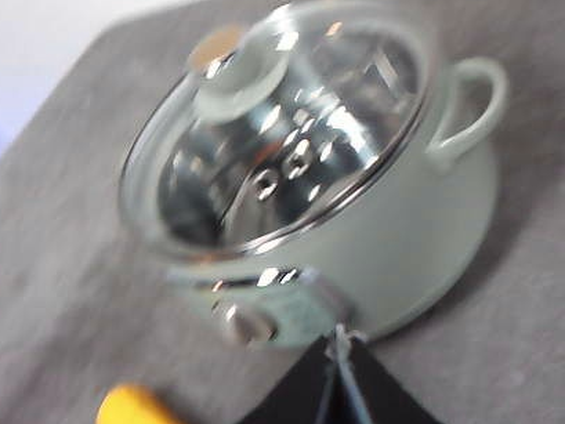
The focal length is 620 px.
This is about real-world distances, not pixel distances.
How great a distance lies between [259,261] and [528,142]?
0.246 metres

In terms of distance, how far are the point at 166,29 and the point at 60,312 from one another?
0.516 meters

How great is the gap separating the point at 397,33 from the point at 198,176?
189 millimetres

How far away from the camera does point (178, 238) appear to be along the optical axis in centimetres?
42.6

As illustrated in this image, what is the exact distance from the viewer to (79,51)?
46.17 inches

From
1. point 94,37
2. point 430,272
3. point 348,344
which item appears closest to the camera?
point 348,344

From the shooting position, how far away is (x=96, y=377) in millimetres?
561

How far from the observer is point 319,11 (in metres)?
0.455

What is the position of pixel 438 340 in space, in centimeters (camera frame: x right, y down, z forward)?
(10.3, 8.5, 40.1)

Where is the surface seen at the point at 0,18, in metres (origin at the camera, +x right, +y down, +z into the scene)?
(-0.490, -0.339, 1.161)

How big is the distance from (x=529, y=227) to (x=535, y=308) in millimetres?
64

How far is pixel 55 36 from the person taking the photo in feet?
3.800

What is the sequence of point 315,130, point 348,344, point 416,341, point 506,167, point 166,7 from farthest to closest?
point 166,7
point 315,130
point 506,167
point 416,341
point 348,344

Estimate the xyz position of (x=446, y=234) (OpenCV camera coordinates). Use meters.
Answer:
(0.101, 0.013, 0.373)

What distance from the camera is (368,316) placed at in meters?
0.383

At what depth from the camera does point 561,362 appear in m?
0.348

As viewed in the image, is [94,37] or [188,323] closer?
[188,323]

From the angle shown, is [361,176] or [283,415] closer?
[283,415]

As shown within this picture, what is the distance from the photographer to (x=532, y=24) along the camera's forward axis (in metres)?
0.545

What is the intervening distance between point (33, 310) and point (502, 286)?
0.495m

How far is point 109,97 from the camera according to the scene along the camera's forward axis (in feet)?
3.080

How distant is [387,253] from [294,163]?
6.44 inches

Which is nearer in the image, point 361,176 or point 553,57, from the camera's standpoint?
point 361,176
